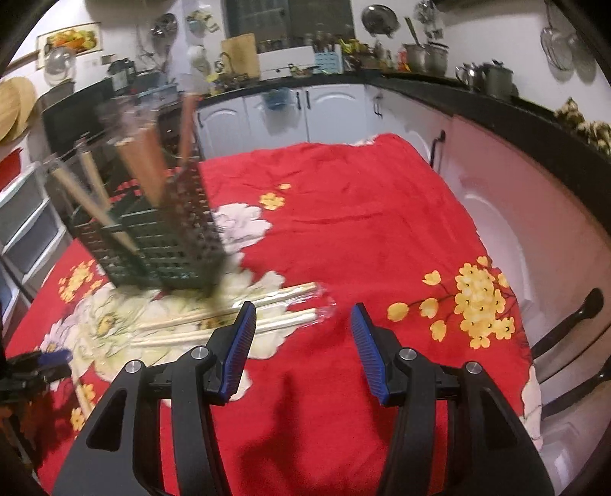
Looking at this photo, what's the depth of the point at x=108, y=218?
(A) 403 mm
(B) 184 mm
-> B
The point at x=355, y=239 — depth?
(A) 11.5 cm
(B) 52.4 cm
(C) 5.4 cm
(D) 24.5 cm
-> D
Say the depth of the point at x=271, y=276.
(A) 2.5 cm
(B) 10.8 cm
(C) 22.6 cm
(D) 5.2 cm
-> C
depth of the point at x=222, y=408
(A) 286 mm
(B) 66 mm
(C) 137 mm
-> C
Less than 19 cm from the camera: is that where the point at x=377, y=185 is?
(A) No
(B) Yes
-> A
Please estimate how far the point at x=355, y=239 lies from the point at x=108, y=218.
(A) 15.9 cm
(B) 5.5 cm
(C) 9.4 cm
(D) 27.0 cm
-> D
